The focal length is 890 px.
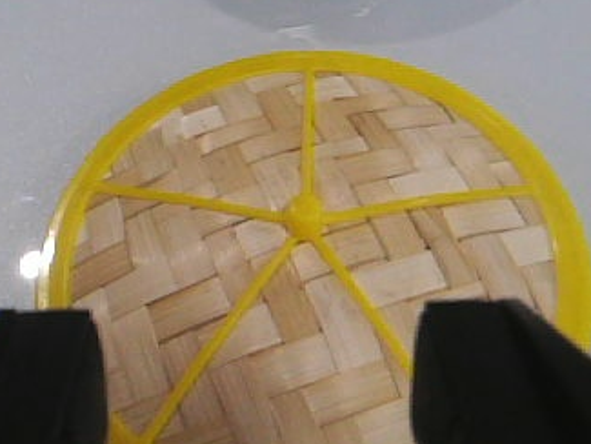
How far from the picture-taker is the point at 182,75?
44.4cm

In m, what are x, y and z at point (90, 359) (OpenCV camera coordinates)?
(-0.022, 0.015, 0.098)

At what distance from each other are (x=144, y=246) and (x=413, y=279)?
0.11m

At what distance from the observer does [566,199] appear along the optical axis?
382 millimetres

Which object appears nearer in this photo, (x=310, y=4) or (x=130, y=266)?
(x=130, y=266)

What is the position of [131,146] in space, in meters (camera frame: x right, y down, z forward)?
(-0.073, -0.034, 0.397)

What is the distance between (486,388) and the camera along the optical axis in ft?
0.32

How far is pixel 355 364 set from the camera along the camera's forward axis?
0.34m

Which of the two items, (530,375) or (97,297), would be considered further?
(97,297)

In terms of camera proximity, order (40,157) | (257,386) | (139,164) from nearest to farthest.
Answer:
(257,386)
(139,164)
(40,157)

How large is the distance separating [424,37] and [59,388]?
392 millimetres

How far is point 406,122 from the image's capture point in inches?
15.53

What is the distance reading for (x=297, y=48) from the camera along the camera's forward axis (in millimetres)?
452

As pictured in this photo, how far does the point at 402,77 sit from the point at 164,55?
4.86 inches

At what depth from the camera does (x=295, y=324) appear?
0.34m

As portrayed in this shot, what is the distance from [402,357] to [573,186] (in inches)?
5.06

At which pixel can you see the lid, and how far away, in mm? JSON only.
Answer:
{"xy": [313, 295], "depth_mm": 345}

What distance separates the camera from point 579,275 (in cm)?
36.3
